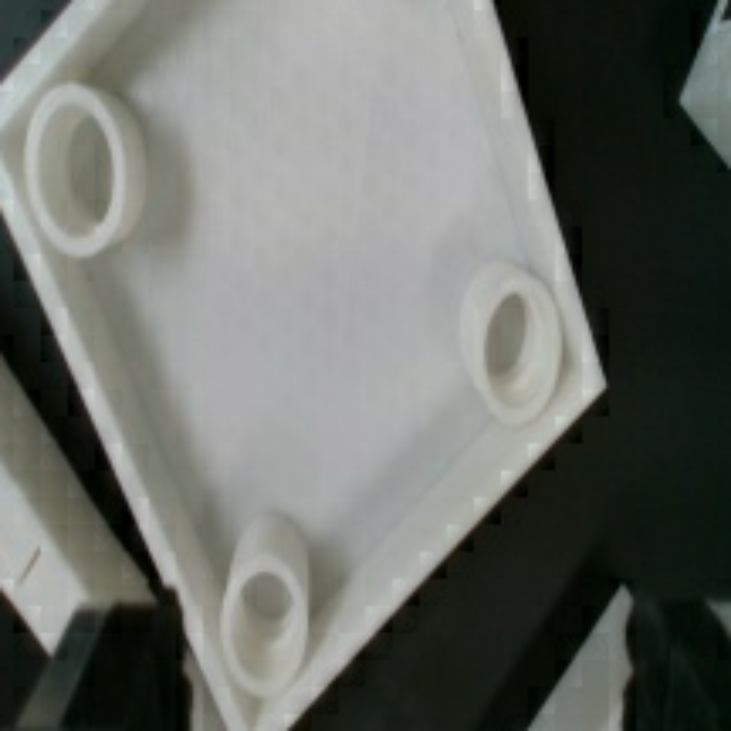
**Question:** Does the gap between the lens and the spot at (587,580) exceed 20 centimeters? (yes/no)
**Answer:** Yes

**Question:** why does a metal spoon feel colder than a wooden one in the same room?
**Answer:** metal conducts heat away from your hand faster than wood does.

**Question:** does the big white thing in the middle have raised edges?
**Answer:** yes, it does

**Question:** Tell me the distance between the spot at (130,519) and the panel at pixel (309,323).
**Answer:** 9.0 centimeters

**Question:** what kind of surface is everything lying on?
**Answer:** it's all lying on a plain dark, nearly black surface.

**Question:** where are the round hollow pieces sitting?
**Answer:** inside the white tray

